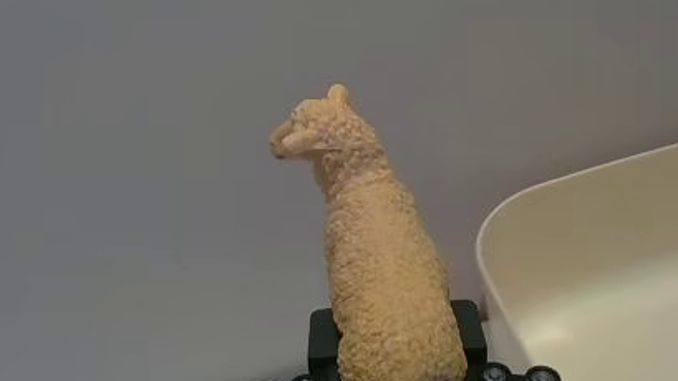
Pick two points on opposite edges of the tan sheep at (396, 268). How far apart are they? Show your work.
True span ≈ 2.9 cm
Edges: (329, 289), (440, 256)
Span in pixels = √((440 − 329)² + (289 − 256)²) = 116 px
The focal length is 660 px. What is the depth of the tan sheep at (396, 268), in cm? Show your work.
Distance = focal length × true span ÷ span in pixels = 660 × 2.9 ÷ 116 = 16.5 cm
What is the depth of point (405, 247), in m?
0.163
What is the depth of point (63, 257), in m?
0.274
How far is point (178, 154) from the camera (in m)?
0.268
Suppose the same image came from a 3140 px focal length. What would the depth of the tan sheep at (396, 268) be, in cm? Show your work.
Distance = focal length × true span ÷ span in pixels = 3140 × 2.9 ÷ 116 = 78.5 cm
